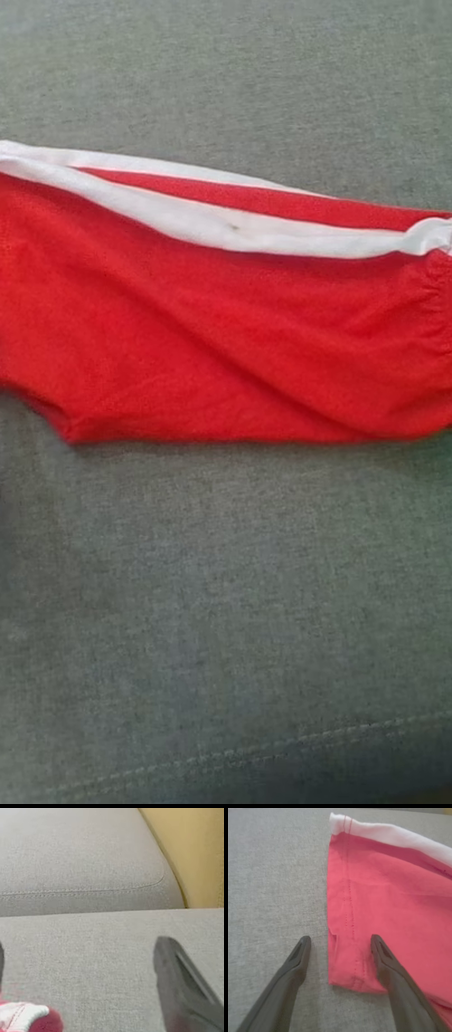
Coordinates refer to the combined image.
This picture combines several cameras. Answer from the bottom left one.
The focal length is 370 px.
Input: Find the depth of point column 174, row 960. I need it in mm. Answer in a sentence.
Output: The estimated depth of point column 174, row 960 from the camera is 98 mm.
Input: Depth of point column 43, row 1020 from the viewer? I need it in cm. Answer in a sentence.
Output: The distance between the lens and point column 43, row 1020 is 18 cm.
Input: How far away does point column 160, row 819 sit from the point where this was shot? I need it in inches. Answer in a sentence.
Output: The z-distance from the camera to point column 160, row 819 is 33 in.
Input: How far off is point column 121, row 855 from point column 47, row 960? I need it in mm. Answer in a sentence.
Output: Point column 47, row 960 and point column 121, row 855 sit about 379 mm from each other.
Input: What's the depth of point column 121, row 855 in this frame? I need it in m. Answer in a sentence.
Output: Seen from the camera, point column 121, row 855 lies at a depth of 0.66 m.
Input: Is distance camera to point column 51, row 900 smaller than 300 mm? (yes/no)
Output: no
